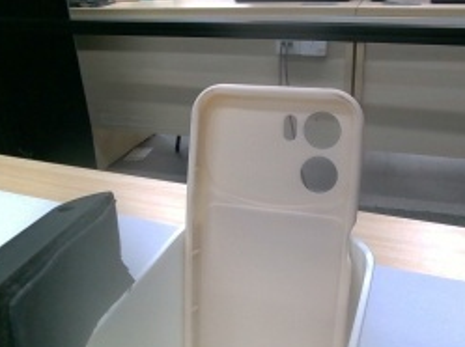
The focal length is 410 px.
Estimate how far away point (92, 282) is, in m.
0.079
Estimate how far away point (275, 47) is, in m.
1.372
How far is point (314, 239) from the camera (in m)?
0.199
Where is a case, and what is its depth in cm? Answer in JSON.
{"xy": [275, 140], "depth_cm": 19.6}
